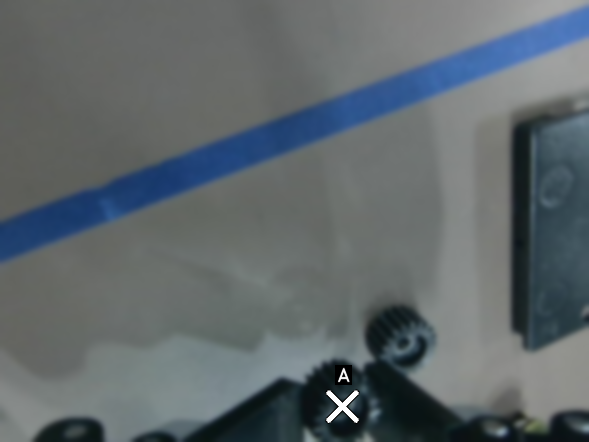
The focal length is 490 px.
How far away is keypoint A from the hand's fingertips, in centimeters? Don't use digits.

Three centimetres.

